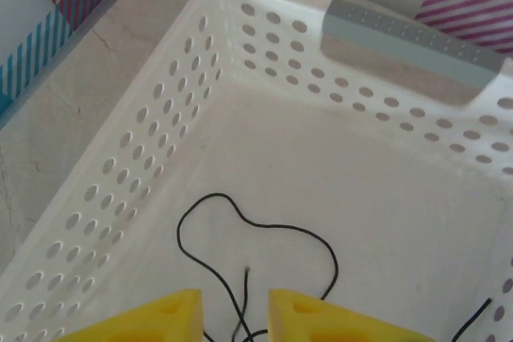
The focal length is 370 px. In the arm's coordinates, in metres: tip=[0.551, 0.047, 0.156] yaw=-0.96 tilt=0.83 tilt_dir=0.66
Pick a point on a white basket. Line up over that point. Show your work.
White basket: at (140, 145)
Going straight down, the gripper lands at: (246, 311)
Offset right in the image ≈ -0.051 m
Offset up in the image ≈ 0.079 m
Image right, in the arm's axes = (cos(yaw), sin(yaw)) = (cos(-0.96), sin(-0.96)) = (0.574, -0.819)
Image up, in the arm's axes = (-sin(yaw), cos(yaw)) = (0.819, 0.574)
Move = offset right × image right + offset up × image up = -0.051 × (0.574, -0.819) + 0.079 × (0.819, 0.574) = (0.035, 0.087) m
New position = tip + move = (0.551, 0.047) + (0.035, 0.087) = (0.586, 0.134) m
Distance to move = √(0.035² + 0.087²) = 0.094 m
Lined up to begin with (within 0.02 m)? 0.094 ≥ 0.02, so no
